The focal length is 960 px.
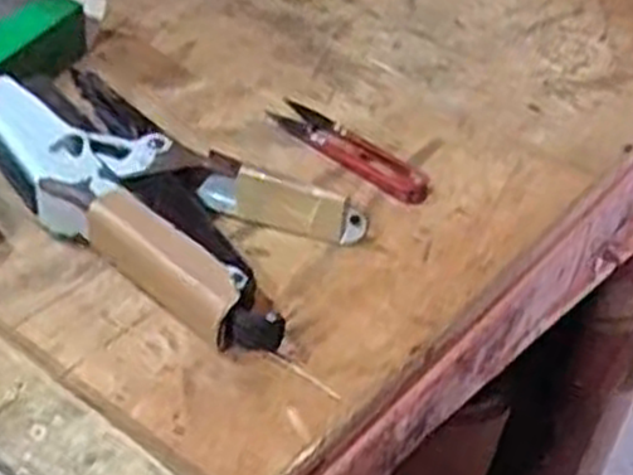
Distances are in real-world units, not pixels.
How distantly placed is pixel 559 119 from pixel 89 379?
299 mm

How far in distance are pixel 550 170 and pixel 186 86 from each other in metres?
0.198

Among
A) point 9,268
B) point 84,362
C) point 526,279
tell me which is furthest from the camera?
point 526,279

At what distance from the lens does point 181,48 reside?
55.2cm

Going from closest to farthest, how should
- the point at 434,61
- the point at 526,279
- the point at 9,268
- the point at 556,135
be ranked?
the point at 9,268
the point at 526,279
the point at 556,135
the point at 434,61

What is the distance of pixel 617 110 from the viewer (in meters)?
0.534

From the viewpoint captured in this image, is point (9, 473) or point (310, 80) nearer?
point (9, 473)

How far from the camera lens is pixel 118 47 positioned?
54.8 centimetres

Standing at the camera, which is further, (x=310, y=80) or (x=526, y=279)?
(x=310, y=80)

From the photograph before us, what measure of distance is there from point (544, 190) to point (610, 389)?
46.4cm

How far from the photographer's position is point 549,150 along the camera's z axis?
50.0 cm

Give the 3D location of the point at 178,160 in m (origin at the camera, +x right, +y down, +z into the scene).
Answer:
(-0.060, -0.033, 0.420)

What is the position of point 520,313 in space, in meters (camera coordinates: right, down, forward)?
(0.096, 0.036, 0.454)

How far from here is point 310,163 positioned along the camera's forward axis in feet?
1.547

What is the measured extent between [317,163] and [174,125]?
78 mm

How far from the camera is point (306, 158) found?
1.555 ft

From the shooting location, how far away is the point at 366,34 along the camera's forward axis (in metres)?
0.584

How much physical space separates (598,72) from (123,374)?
1.144ft

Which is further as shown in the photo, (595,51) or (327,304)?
(595,51)

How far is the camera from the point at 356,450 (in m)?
0.364

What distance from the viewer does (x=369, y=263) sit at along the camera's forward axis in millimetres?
419

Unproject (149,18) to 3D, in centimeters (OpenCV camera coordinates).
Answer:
(-10.0, -13.0, 57.5)

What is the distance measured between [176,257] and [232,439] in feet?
0.254
